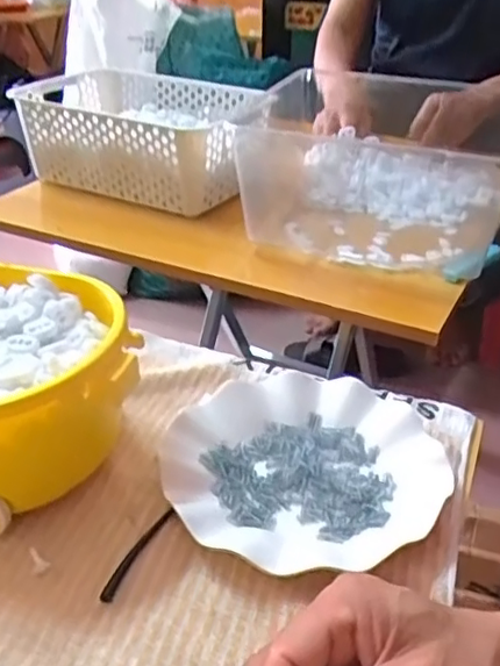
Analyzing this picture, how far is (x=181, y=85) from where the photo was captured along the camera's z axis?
982 millimetres

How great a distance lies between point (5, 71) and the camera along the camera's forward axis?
2.35m

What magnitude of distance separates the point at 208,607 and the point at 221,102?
0.74 meters

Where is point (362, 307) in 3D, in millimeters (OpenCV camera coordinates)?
(111, -25, 676)

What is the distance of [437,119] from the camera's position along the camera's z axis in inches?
42.82

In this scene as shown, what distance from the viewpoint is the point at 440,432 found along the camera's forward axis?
1.655 ft

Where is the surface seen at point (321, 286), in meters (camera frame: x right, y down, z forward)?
(0.074, -0.048, 0.712)

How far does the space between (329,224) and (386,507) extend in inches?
19.29

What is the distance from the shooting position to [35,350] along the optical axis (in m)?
0.43

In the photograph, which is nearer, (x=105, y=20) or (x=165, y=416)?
(x=165, y=416)

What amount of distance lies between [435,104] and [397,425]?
27.79 inches

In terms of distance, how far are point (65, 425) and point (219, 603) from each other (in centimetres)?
13.5

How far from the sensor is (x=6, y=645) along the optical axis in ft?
1.18

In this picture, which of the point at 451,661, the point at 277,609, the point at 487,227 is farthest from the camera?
the point at 487,227

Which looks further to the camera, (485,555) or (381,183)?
(485,555)

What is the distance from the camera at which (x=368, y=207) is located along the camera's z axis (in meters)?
0.89

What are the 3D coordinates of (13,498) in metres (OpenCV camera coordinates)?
(-0.143, 0.100, 0.412)

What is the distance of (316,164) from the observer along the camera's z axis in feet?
3.02

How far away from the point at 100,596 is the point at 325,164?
2.210ft

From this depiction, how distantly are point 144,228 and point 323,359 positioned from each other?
724 millimetres

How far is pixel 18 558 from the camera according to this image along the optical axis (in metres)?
0.40

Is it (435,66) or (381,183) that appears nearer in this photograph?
(381,183)

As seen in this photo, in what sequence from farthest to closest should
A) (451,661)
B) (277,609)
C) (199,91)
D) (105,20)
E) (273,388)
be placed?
(105,20) > (199,91) > (273,388) > (277,609) > (451,661)
